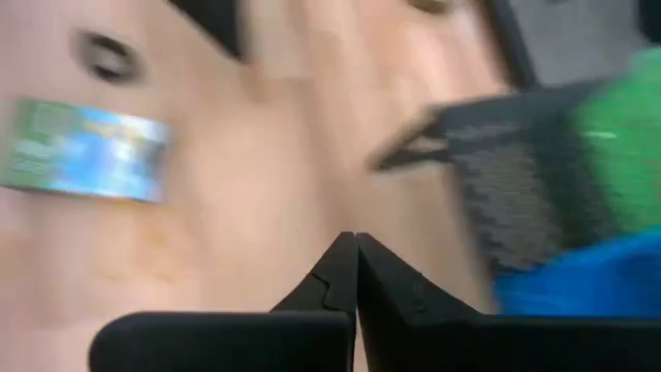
The depth of the spot at pixel (234, 122) is 32.8 cm.
From where the picture was taken, the spot at pixel (595, 125) is about 22.9 cm away.
A straight line from the spot at pixel (523, 305) to the spot at pixel (234, 122) would be 27.8 cm long.
The distance separating the spot at pixel (166, 256) and the spot at pixel (345, 155) is roughly 19.3 cm.
Between the spot at pixel (563, 85) and the spot at pixel (523, 305), the one more in the foreground is the spot at pixel (523, 305).
